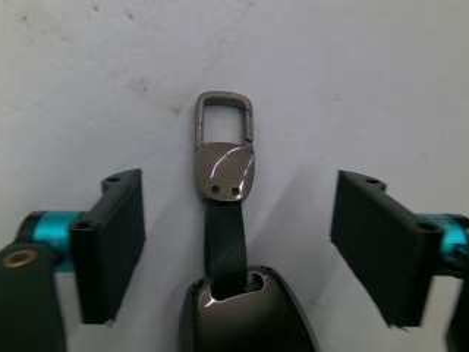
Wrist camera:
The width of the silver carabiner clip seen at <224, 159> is 2.1 cm.
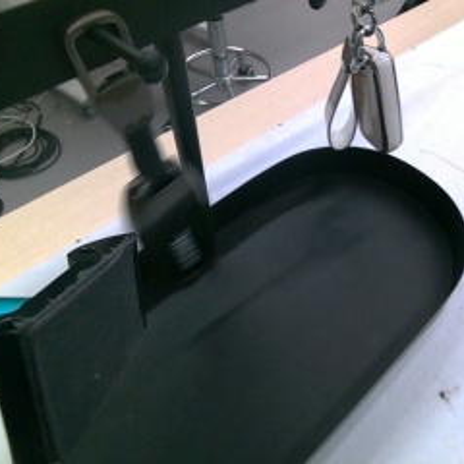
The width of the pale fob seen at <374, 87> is 2.4 cm.
